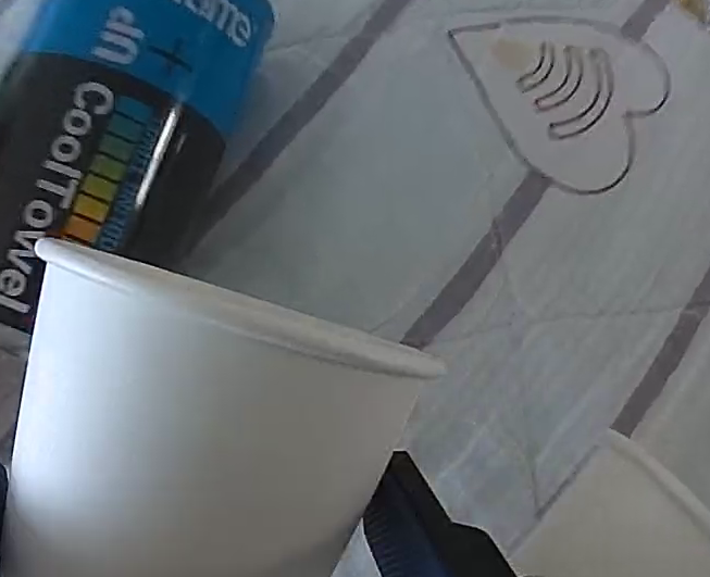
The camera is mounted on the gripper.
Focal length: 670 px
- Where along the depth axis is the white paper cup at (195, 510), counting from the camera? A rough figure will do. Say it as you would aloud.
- Three inches
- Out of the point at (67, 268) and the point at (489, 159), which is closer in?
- The point at (67, 268)
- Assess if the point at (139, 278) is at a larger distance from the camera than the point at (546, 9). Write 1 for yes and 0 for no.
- 0
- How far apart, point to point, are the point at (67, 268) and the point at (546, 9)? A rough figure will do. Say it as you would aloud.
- Seven inches
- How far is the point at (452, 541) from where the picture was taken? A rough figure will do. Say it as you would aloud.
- Four inches
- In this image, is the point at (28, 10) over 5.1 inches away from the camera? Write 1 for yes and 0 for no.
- 1
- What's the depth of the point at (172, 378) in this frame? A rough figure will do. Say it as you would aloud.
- Three inches
